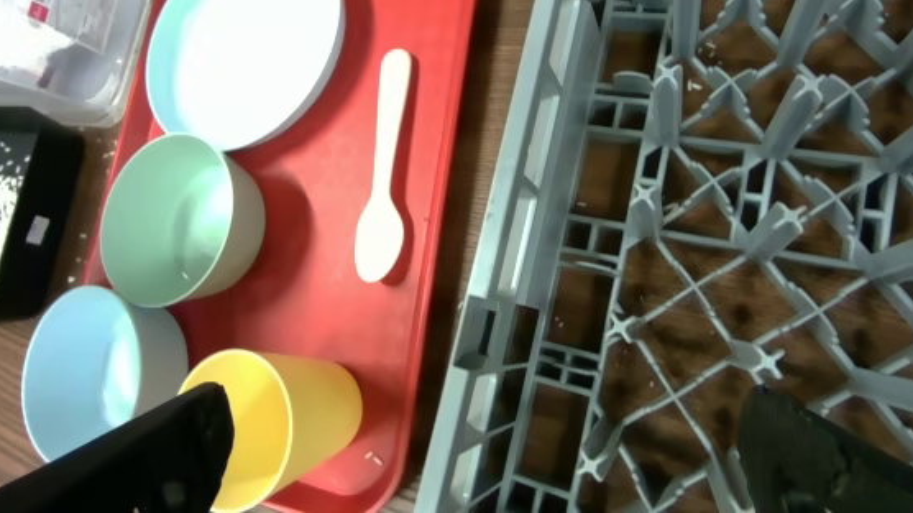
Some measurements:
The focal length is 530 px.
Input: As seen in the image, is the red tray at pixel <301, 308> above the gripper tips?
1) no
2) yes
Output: 2)
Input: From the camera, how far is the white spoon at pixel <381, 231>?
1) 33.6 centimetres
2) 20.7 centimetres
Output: 1)
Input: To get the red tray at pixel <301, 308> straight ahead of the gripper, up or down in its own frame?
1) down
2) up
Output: 1)
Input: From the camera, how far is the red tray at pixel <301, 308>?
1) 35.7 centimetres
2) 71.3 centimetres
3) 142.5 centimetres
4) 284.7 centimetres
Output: 1)
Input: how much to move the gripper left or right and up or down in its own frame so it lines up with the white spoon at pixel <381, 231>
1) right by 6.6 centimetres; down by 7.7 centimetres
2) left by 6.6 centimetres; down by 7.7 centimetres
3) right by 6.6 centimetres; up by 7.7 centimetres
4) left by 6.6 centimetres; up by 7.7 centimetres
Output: 2)
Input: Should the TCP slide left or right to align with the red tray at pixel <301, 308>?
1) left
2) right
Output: 1)
